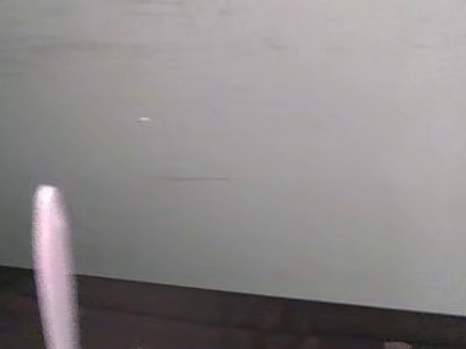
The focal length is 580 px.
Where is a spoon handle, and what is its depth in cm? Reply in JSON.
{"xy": [57, 297], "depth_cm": 20.5}
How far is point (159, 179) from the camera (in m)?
0.836
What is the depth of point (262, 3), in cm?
68.3
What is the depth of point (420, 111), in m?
0.682
